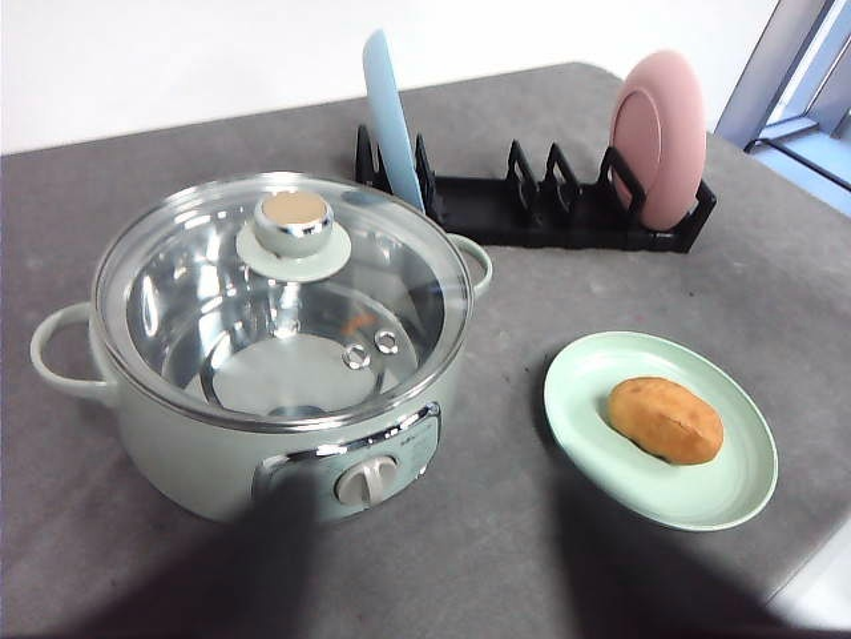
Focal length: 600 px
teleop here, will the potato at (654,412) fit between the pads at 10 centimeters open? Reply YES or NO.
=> YES.
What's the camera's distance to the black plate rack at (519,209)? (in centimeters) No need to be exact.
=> Around 74 centimeters.
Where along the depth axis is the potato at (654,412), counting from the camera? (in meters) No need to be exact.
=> Around 0.49 meters.
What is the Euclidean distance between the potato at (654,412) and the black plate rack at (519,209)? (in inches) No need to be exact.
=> Around 13 inches.
